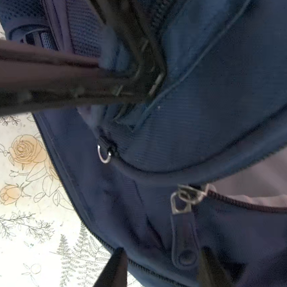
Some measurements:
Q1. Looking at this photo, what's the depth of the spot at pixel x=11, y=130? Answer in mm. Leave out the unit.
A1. 227

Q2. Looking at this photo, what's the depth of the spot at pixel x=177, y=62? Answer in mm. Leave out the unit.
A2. 78

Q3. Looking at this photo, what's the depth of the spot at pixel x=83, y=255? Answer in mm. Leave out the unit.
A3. 212

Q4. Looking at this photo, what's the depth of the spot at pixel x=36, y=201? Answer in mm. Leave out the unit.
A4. 218

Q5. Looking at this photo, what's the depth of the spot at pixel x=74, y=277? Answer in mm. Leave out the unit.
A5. 209

